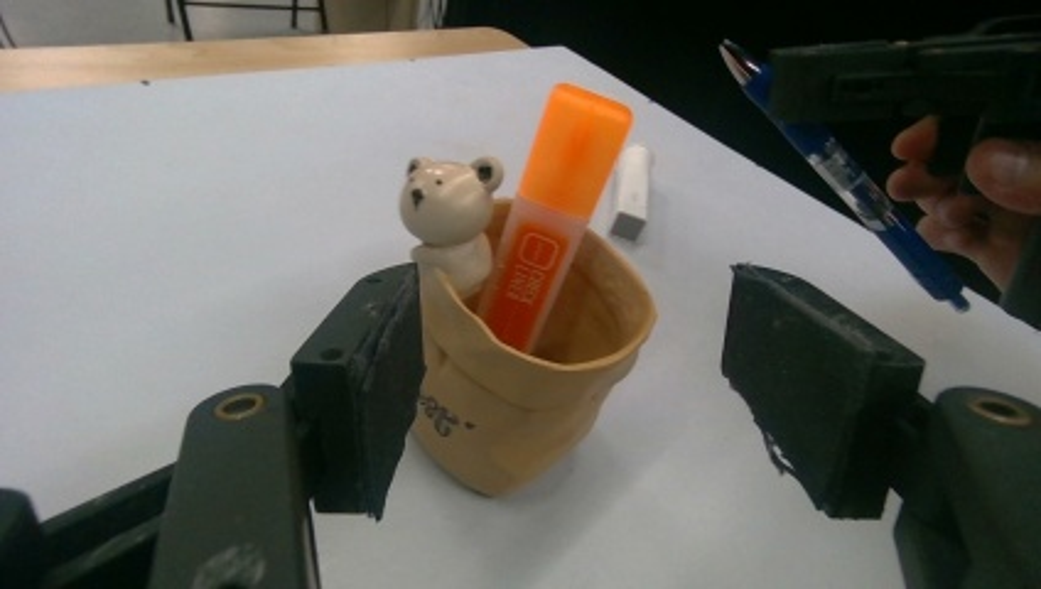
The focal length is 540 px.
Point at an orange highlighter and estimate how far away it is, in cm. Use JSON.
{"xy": [553, 231], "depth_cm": 17.5}
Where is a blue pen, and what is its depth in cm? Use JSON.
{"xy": [860, 185], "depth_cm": 20.2}
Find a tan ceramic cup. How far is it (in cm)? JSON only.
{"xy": [529, 393], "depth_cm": 14.8}
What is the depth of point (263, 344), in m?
0.214
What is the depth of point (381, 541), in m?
0.172
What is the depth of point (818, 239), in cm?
40.0
